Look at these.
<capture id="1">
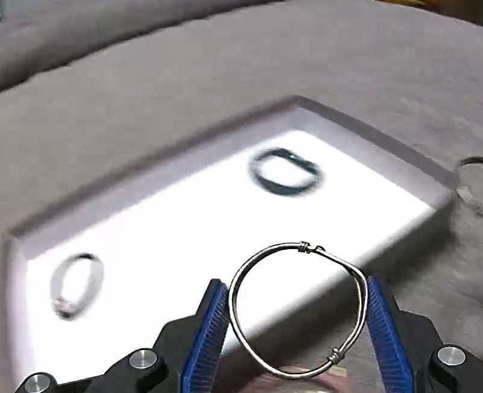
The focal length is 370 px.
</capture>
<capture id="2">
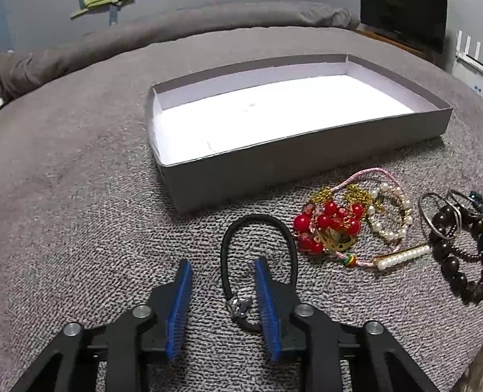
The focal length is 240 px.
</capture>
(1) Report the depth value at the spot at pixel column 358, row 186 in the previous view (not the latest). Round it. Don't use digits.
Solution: Twenty-seven centimetres.
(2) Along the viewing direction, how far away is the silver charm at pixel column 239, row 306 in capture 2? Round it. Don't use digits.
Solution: Ten centimetres.
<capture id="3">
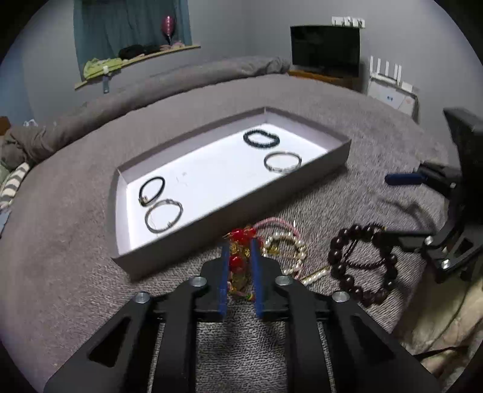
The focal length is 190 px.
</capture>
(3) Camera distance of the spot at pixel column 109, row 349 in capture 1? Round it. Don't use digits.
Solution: Twenty centimetres.
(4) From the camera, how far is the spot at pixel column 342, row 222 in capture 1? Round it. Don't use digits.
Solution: Twenty-five centimetres.
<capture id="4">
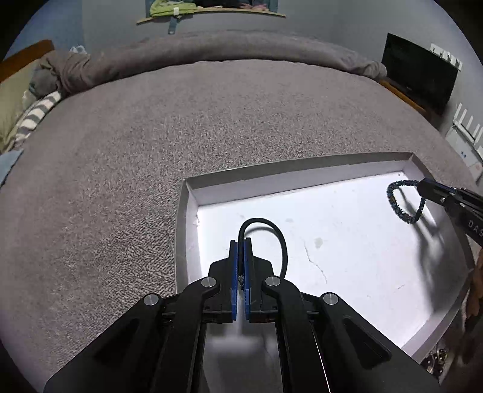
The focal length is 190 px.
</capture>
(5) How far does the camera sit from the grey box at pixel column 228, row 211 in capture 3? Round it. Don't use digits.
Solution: Fifteen centimetres.
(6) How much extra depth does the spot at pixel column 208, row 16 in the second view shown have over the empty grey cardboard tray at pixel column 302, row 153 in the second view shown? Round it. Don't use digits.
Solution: Fifty-four centimetres.
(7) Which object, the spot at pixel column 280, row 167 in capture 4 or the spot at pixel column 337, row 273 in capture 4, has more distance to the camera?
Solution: The spot at pixel column 280, row 167 in capture 4.
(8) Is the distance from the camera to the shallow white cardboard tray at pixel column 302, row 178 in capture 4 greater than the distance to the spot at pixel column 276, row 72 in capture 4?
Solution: No.
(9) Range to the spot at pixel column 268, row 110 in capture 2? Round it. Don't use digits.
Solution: Twenty-three centimetres.
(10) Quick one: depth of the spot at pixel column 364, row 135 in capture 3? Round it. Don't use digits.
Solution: Thirty centimetres.
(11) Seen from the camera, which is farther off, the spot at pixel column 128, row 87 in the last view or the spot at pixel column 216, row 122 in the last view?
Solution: The spot at pixel column 128, row 87 in the last view.
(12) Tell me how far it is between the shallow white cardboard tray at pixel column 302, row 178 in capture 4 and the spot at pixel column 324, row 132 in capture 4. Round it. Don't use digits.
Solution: Thirteen centimetres.
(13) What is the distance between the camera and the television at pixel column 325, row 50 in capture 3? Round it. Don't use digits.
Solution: One hundred six centimetres.
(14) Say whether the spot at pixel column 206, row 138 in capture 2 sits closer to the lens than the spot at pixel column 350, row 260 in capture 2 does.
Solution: No.
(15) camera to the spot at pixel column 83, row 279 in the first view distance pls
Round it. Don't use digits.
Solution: Twenty-five centimetres.
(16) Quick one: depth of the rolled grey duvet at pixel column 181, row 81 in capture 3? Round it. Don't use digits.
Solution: Seventy-one centimetres.
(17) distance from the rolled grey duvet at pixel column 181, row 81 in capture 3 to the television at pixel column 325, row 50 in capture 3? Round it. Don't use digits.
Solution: One hundred twenty-six centimetres.
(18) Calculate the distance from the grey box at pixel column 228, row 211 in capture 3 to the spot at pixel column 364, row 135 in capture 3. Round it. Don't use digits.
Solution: Thirty-three centimetres.
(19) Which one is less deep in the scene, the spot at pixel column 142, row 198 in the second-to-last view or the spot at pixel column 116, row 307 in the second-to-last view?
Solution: The spot at pixel column 116, row 307 in the second-to-last view.
